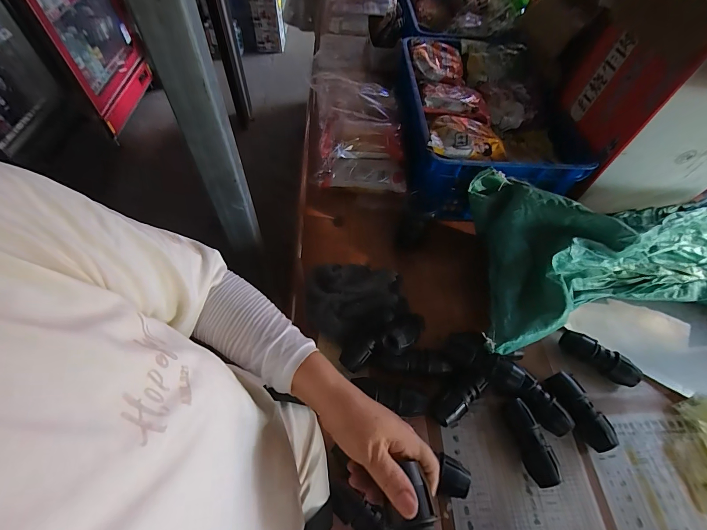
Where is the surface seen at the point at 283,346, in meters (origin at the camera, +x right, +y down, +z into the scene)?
(-0.072, 0.084, 0.339)

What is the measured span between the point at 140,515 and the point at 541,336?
21.02 inches

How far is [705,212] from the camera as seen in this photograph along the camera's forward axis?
2.089 feet

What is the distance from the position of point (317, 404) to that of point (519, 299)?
40.1cm

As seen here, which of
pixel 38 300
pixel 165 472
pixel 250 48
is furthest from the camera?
pixel 250 48

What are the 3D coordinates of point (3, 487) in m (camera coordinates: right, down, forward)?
(-0.149, 0.094, 0.140)

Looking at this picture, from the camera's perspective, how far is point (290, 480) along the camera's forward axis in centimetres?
31.5

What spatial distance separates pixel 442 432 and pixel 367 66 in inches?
41.68

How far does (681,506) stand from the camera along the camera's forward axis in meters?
0.481

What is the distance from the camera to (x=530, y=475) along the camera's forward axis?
0.475m

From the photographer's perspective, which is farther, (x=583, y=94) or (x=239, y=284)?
(x=583, y=94)

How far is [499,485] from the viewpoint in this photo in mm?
482

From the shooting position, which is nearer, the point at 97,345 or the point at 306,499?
the point at 97,345

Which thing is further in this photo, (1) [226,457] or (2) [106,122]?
(2) [106,122]

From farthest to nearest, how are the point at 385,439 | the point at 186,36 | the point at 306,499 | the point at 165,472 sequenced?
the point at 186,36 > the point at 306,499 > the point at 385,439 > the point at 165,472

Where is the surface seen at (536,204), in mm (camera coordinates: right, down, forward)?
(332, -109, 597)

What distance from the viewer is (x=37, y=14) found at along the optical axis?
154.1cm

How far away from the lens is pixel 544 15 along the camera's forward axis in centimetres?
81.8

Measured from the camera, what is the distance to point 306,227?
77.7 cm

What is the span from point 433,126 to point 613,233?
15.66 inches

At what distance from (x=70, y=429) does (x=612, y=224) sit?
70.3 cm

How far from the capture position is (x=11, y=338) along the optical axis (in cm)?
15.7

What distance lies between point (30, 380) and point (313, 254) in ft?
2.029
